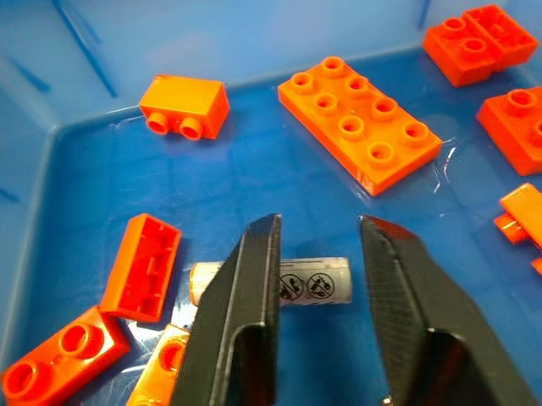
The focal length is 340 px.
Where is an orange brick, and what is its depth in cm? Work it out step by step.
Pixel: (360, 124)
Edge pixels: (327, 150), (384, 95)
Size in the image = √((384 − 327)² + (150 − 95)²) = 79 px
Real size ≈ 3.2 cm
Distance = focal length × real size / size in the image = 340 × 3.2 / 79 = 13.8 cm
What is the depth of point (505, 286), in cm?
11.1
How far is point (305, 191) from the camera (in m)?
0.14
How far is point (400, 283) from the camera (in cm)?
6.8
